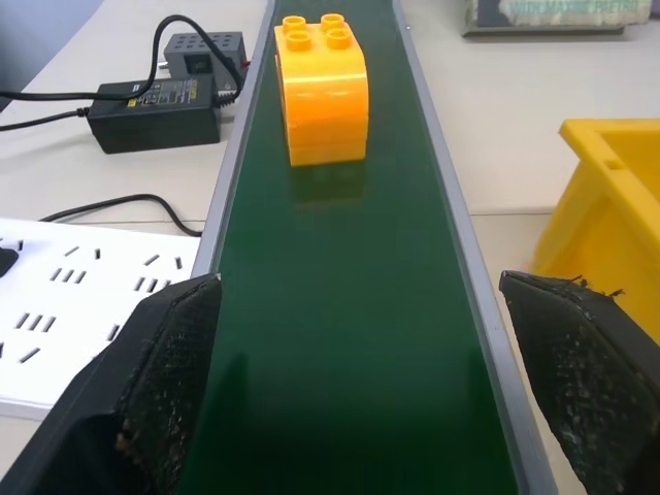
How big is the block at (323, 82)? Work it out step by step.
Physical size ≈ 6.3 cm
Edges: (317, 23), (332, 162)
Size in pixels = sqrt((332 - 317)^2 + (162 - 23)^2) = 140 px
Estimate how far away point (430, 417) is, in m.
0.105
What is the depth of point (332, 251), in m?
0.144
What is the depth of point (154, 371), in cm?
6.3
